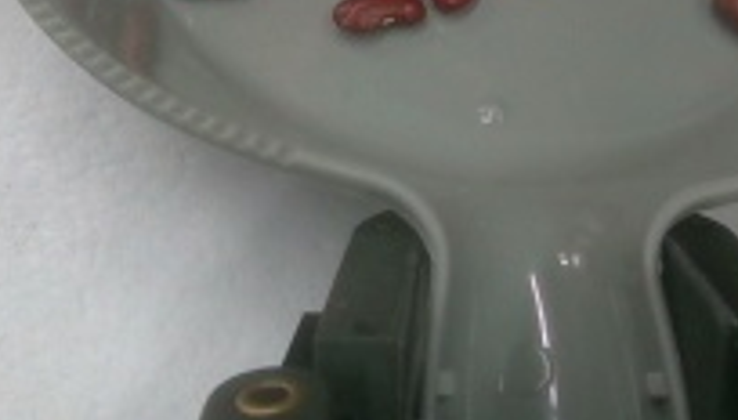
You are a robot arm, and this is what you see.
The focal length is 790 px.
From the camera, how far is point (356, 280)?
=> Around 8.5 centimetres.
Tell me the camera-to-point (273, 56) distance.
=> Around 14.8 centimetres.
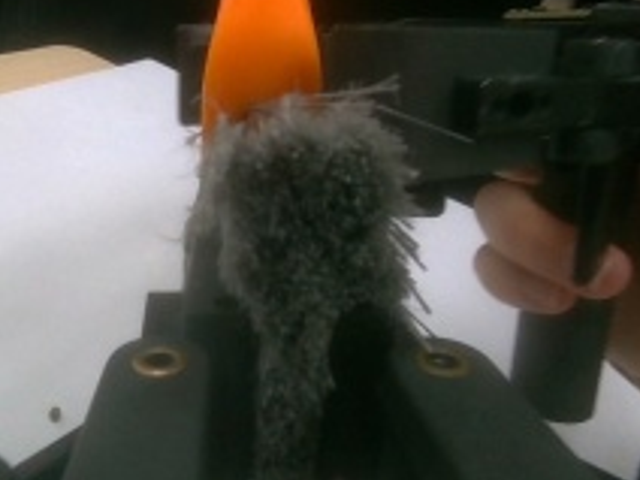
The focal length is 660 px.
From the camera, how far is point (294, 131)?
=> Around 7.6 centimetres.
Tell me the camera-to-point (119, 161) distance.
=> Around 41.9 centimetres.
